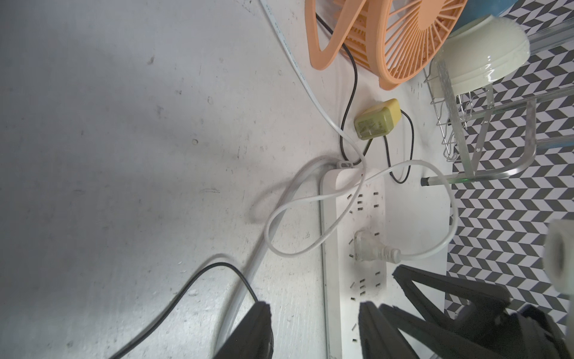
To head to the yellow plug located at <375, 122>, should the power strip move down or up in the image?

up

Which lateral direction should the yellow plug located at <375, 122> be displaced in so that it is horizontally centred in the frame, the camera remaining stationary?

left

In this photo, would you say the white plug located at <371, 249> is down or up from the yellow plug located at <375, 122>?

down

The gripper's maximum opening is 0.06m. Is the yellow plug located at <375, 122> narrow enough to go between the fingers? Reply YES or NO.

YES

